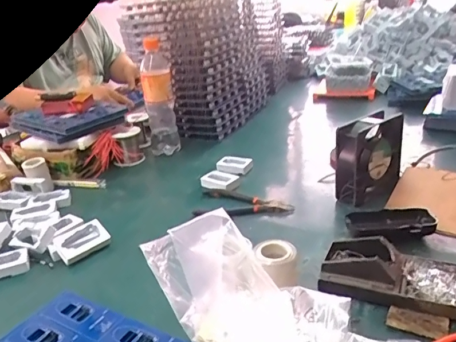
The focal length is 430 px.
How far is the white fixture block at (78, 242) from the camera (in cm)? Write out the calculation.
Edges: (58, 255), (106, 229)
Physical size across the view ≈ 7.8 cm
Apparent size = sqrt((106 - 58)^2 + (255 - 229)^2) = 55 px
Distance from the camera = focal length * physical size / apparent size = 430 * 7.8 / 55 = 61.0 cm
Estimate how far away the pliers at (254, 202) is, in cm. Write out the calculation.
Edges: (192, 211), (293, 211)
Physical size across the view ≈ 16.2 cm
Apparent size = 293 - 192 = 101 px
Distance from the camera = focal length * physical size / apparent size = 430 * 16.2 / 101 = 69.0 cm
